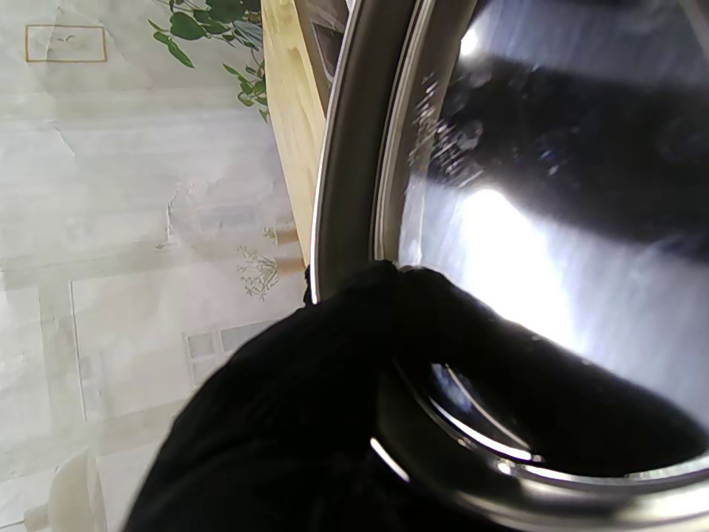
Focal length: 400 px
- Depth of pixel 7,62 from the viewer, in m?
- roughly 0.767 metres
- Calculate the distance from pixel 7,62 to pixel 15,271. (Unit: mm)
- roughly 404 millimetres
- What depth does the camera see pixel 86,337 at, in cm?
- roughly 63.4 centimetres
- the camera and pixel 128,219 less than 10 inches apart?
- no
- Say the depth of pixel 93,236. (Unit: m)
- roughly 0.686 metres
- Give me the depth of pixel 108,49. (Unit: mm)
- roughly 817 millimetres
